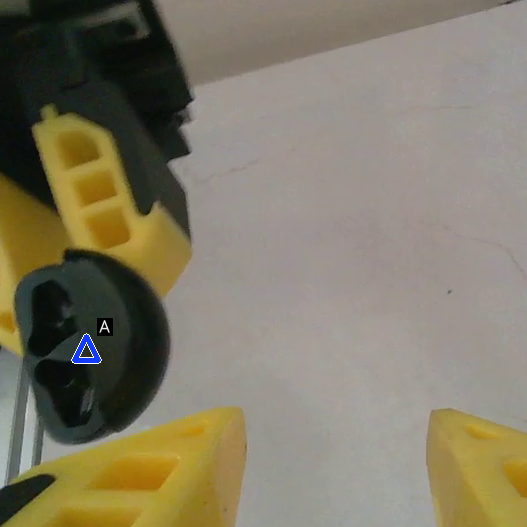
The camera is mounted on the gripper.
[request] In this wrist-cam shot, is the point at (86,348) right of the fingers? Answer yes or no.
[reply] No
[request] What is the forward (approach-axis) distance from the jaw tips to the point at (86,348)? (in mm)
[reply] 13 millimeters
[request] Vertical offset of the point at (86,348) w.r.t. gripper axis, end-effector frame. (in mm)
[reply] Up by 10 millimeters
